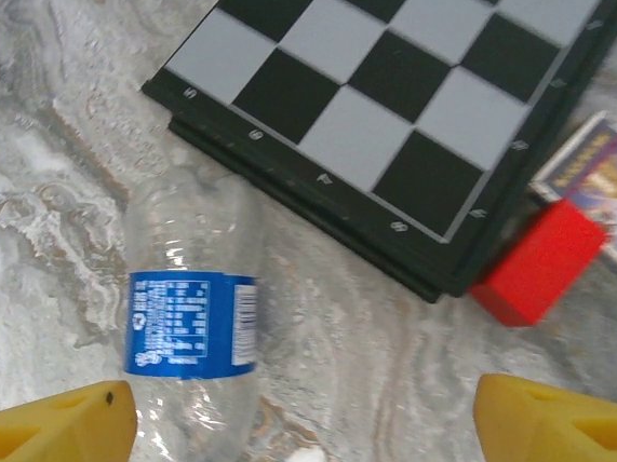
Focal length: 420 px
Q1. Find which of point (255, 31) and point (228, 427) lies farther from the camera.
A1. Point (255, 31).

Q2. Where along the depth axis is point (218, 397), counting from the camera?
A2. Roughly 6.4 inches.

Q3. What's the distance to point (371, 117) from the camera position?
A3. Roughly 8.0 inches.

